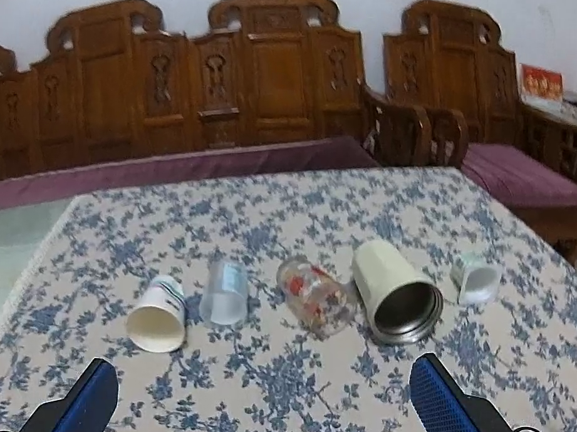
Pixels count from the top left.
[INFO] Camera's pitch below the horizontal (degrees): 27
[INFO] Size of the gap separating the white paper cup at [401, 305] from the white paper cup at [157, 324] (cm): 20.8
